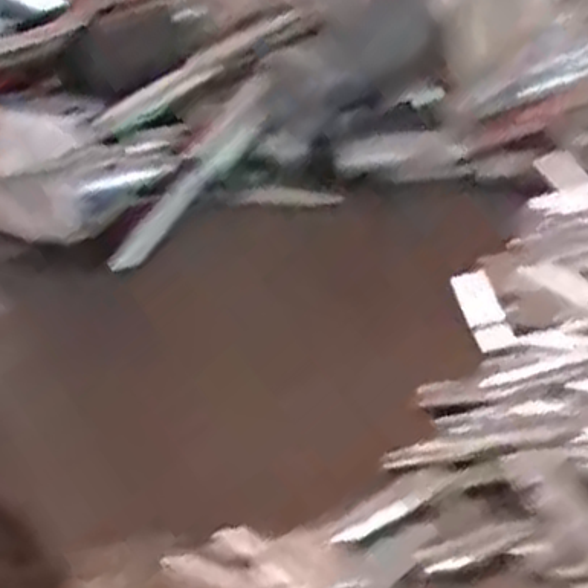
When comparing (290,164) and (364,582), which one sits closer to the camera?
(364,582)

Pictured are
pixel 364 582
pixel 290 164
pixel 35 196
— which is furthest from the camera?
pixel 290 164

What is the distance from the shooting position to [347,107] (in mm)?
603

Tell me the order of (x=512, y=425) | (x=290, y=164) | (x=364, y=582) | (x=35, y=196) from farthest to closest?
(x=290, y=164) → (x=35, y=196) → (x=512, y=425) → (x=364, y=582)

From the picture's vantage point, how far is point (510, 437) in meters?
0.429

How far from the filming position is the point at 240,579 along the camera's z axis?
37.5cm

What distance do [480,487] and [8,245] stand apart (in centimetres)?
25.1

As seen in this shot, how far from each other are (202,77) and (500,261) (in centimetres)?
19.9

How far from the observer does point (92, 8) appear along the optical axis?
599mm

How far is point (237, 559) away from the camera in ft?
1.261

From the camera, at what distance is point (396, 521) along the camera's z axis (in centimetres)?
40.8

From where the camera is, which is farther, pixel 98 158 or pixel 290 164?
pixel 290 164

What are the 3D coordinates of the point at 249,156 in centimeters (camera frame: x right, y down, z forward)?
(-2.4, -7.4, 58.6)

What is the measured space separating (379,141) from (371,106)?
20mm

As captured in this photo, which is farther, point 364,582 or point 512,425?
point 512,425

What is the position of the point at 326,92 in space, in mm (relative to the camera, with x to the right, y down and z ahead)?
(16, -109, 599)

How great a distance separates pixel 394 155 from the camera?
60.8 cm

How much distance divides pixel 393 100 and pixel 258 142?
81 mm

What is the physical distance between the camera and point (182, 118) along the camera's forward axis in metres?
0.597

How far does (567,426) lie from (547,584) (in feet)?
0.217

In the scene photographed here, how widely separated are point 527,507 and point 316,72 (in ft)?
0.932

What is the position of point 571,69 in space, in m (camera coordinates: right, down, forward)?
(0.154, -0.126, 0.637)

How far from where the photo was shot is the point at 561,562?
0.398 meters
